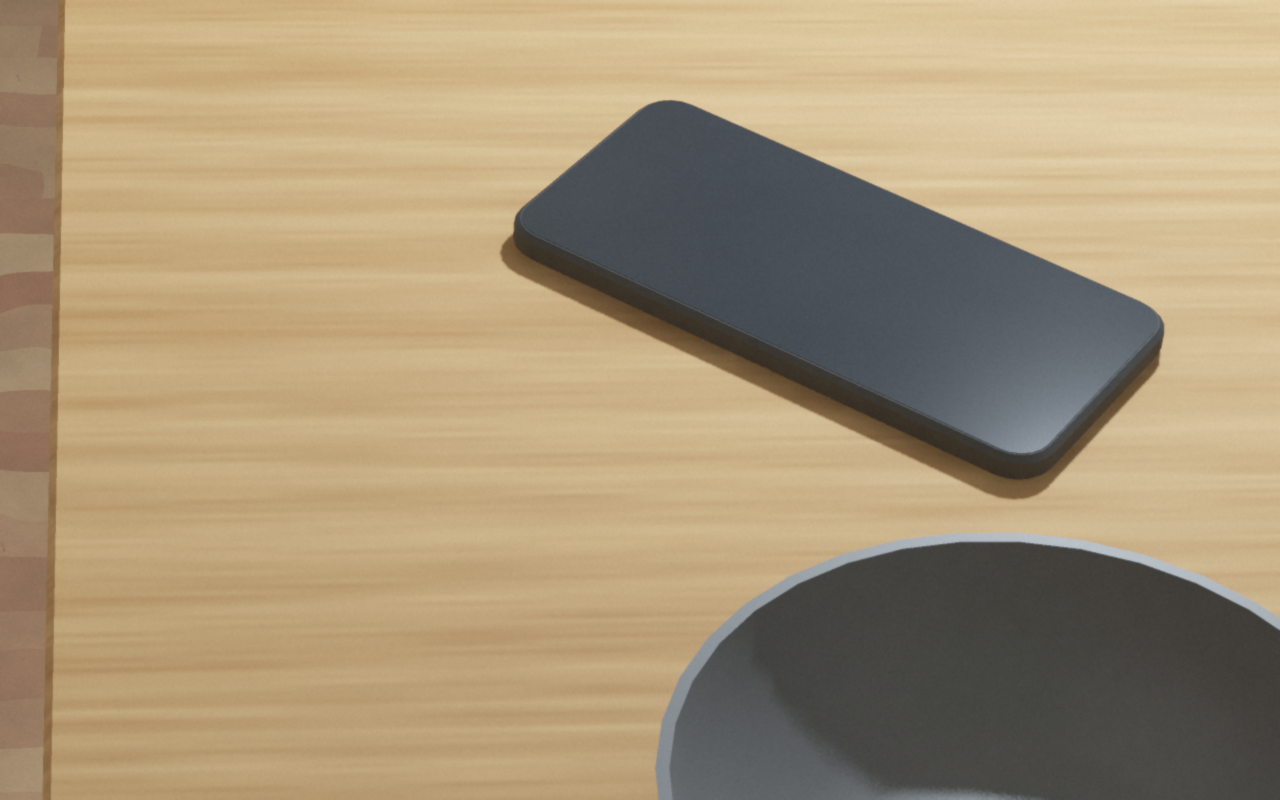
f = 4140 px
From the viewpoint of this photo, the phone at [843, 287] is 1.06 m away.
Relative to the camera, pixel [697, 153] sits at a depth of 1.10 m.
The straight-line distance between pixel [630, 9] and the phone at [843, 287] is 0.14 m.
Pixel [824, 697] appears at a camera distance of 0.93 m.
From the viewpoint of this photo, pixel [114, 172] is 1.09 m away.
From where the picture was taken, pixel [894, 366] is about 1.04 m away.
